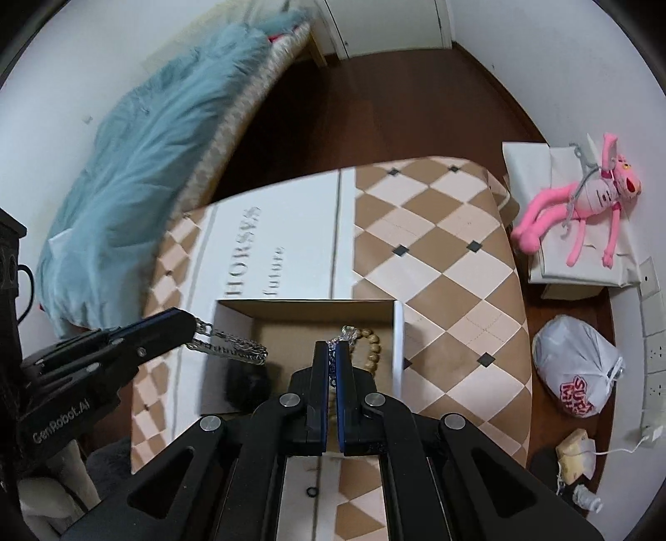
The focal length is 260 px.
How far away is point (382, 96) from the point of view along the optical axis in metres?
1.087

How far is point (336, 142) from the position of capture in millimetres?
1028

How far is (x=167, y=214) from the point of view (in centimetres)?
45.1

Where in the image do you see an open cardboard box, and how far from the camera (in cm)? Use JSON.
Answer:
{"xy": [398, 333], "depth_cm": 17.1}

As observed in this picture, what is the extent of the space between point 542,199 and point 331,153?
33.23 inches

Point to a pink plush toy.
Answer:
[583,200]

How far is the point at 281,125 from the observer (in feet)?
4.032

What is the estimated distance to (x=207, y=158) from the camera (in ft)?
1.744

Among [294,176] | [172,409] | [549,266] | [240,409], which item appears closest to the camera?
[240,409]

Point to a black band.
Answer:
(246, 383)

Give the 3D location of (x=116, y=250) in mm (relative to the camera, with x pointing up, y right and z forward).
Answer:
(57, -380, 333)

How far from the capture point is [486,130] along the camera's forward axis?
2.684ft

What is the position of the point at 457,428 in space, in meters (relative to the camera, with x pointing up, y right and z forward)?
(-0.044, 0.038, 0.062)

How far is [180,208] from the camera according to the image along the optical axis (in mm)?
478

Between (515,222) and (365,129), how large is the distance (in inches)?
31.94

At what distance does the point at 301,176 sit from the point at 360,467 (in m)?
1.030

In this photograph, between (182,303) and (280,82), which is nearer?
(182,303)

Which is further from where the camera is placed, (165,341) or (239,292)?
(239,292)

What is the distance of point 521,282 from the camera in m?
0.585

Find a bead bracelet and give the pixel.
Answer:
(374, 346)

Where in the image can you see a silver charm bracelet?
(346, 335)

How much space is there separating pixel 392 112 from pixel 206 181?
0.949m

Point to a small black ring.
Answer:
(311,492)
